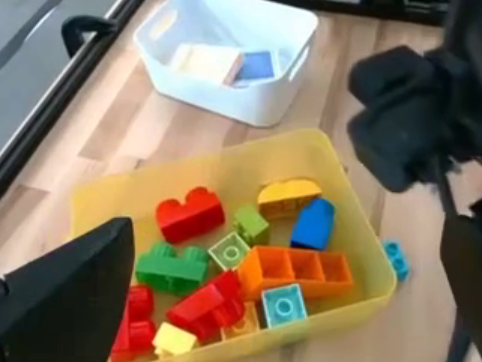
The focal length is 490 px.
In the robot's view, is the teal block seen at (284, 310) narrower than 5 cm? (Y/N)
Y

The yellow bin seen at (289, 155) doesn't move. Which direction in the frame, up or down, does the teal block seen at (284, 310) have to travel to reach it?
up

